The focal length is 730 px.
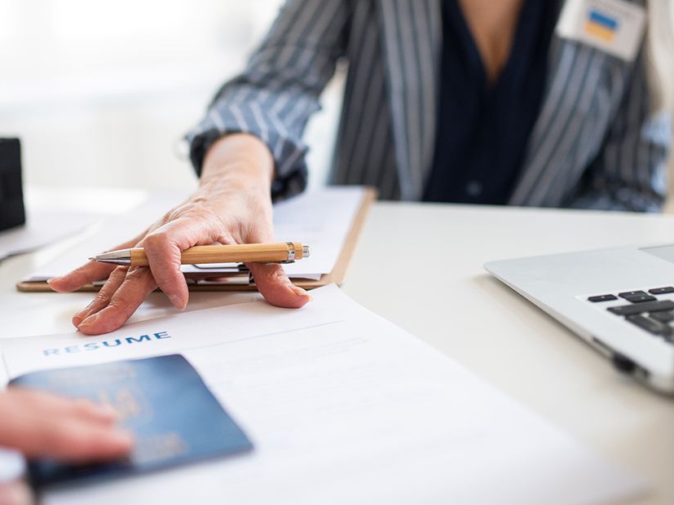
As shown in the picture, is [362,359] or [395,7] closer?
[362,359]

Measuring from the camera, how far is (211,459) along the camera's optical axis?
0.36 m

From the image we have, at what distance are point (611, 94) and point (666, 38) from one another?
0.12 meters

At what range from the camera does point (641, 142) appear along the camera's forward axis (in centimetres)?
126

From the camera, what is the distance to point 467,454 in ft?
1.20

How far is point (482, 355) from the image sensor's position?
0.51 meters

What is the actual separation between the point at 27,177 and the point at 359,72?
4.10ft

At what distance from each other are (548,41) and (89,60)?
4.65 ft

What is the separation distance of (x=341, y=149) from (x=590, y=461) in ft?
3.47

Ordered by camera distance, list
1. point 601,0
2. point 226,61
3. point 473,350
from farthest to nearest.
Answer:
1. point 226,61
2. point 601,0
3. point 473,350

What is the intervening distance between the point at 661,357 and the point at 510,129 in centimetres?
86

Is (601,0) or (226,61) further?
(226,61)

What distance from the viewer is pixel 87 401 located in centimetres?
38

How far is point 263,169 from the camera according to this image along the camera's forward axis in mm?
849

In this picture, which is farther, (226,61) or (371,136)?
(226,61)

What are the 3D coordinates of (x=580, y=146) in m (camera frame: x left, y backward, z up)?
(-0.41, -1.25, 0.18)

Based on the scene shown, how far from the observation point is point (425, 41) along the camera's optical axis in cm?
123

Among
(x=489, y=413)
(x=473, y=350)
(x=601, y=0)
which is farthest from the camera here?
(x=601, y=0)

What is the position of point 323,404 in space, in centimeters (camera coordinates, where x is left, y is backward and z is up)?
(1, -42, -9)

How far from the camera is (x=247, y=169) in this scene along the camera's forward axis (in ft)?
2.70

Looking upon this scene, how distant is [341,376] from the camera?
45 cm

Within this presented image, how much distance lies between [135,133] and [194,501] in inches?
83.5

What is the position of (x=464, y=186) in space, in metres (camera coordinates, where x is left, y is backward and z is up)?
(-0.23, -1.30, 0.12)
